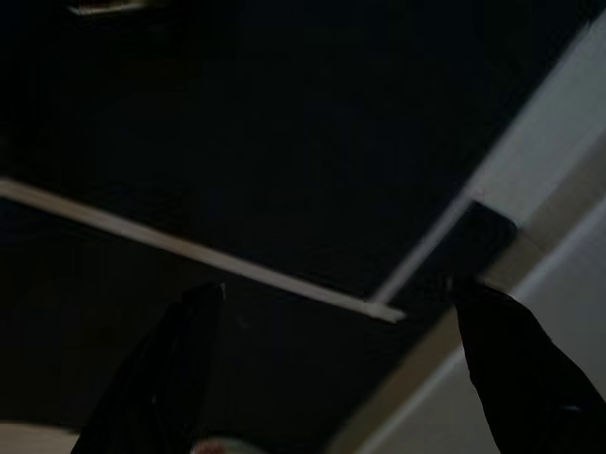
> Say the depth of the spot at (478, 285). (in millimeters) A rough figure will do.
~94 mm
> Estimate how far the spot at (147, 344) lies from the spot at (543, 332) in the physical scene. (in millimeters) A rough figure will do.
~82 mm
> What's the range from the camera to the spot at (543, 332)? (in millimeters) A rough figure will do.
~79 mm
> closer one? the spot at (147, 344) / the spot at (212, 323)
the spot at (147, 344)
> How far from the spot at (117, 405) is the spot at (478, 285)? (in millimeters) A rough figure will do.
~83 mm
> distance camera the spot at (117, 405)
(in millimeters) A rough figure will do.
~62 mm
